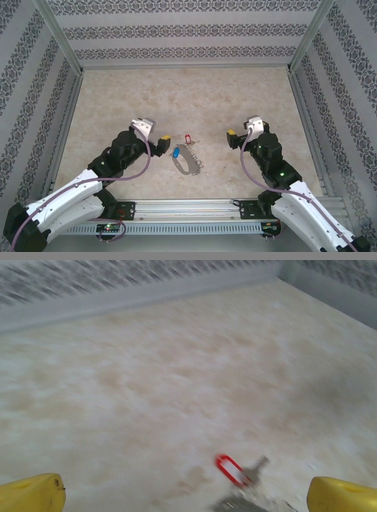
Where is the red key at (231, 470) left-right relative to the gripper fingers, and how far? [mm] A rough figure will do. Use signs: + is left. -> -57
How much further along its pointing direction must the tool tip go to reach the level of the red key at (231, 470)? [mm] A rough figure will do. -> 168
